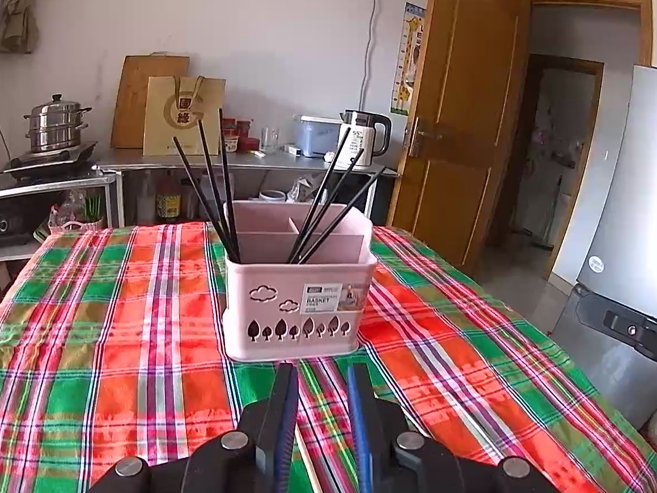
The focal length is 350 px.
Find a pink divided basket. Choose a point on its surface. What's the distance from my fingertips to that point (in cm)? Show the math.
Where the fingertips would meet: pixel (325, 374), depth ~ 13.1 cm
Pink divided basket: pixel (284, 312), depth ~ 33.5 cm
Forward = object depth - fingertip depth = 33.5 - 13.1 = 20.4 cm
Right of the fingertips ~ -4.0 cm
Down from the fingertips ~ -0.7 cm
Straight-line distance = sqrt(forward**2 + right**2 + down**2) = sqrt(20.4**2 + (-4.0)**2 + (-0.7)**2) = 20.8 cm
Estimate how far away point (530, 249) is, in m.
3.327
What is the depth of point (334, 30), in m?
1.402
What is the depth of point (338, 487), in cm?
23.5
